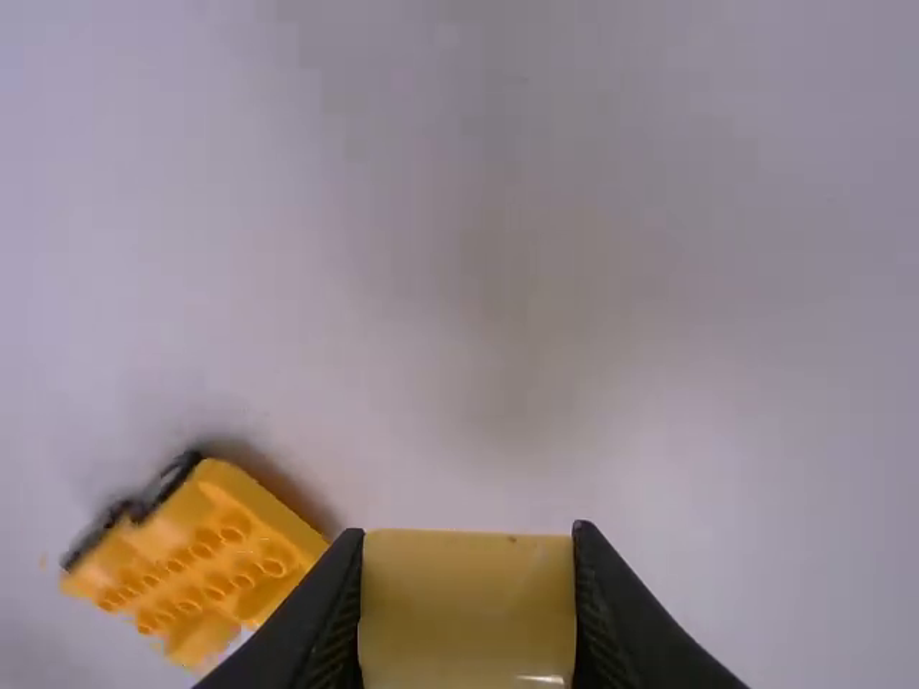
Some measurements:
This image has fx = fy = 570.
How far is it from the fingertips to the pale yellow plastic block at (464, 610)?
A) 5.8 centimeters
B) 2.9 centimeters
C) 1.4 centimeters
C) 1.4 centimeters
